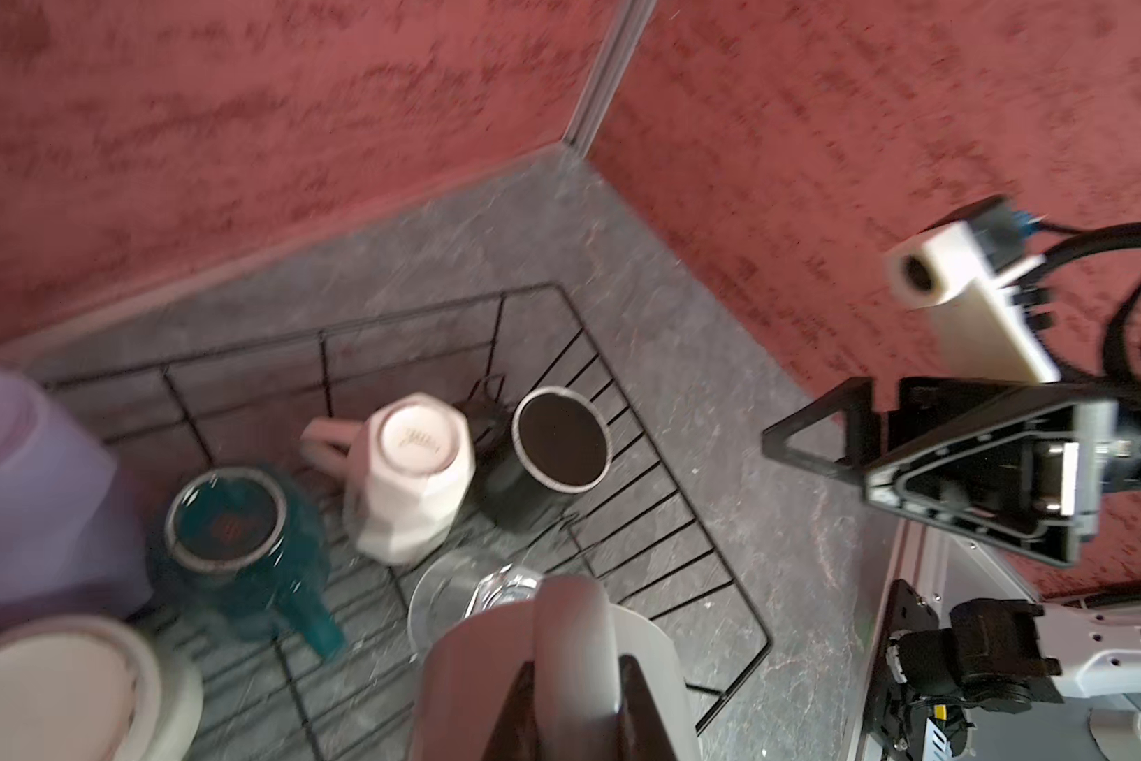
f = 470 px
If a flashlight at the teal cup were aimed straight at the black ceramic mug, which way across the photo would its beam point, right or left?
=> right
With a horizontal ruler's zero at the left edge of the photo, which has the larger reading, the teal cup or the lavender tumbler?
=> the teal cup
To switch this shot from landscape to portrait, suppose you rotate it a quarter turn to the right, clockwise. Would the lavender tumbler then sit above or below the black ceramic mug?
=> above
